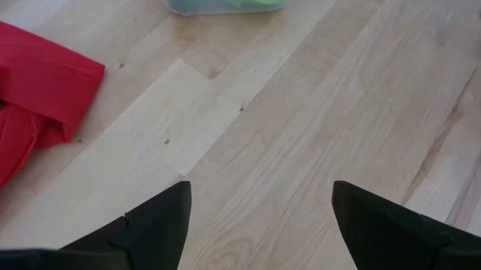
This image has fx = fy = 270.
How far apart are the fingertips and the cloth at pixel (13, 104)?
Answer:
I'd put it at 9.6 inches.
